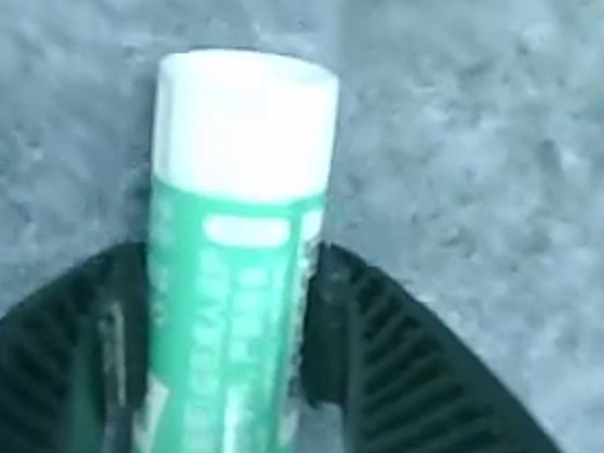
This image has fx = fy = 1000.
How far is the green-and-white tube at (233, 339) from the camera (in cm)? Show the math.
Physical size ≈ 1.7 cm
Opposite edges: (150, 333), (301, 344)
Apparent size = √((301 − 150)² + (344 − 333)²) = 151 px
Depth = focal length × physical size / apparent size = 1000 × 1.7 / 151 = 11.3 cm
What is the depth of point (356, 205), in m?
0.12
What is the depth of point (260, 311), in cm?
10.9
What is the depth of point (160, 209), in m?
0.11
